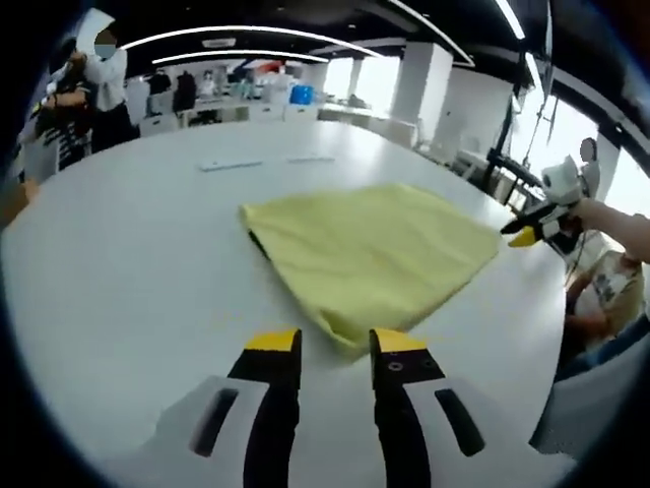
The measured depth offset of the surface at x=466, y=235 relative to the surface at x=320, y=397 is 19.5cm.
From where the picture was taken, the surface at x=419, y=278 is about 21.3cm away.
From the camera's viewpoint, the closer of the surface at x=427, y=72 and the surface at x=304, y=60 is the surface at x=427, y=72.
